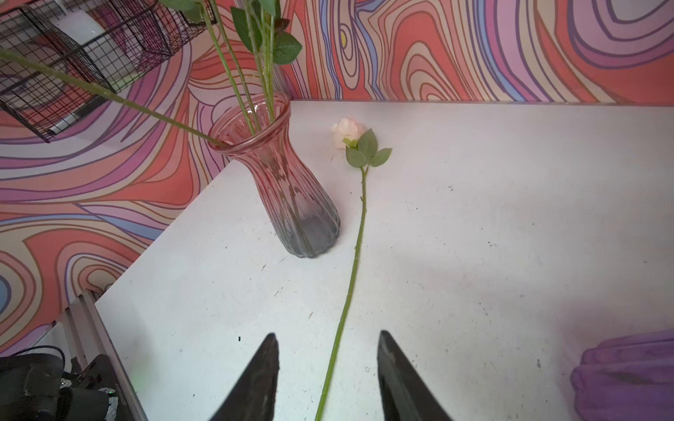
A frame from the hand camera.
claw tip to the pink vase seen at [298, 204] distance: 8.8 in
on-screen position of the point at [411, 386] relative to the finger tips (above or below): Below
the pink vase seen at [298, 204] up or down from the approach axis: Down
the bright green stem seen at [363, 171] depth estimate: 18.0 in
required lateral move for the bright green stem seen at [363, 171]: Right
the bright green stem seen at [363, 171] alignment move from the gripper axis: Right by 3.3 in / down by 2.2 in
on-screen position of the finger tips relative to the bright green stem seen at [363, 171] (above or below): Below
